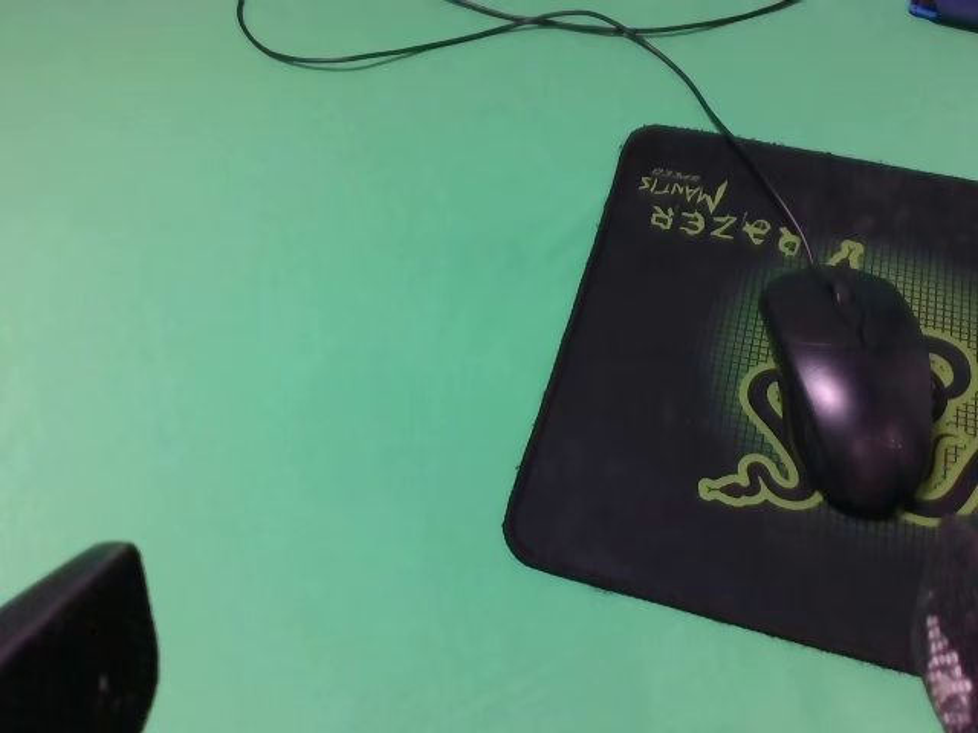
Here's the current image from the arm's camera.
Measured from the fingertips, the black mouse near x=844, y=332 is 28.8 centimeters away.
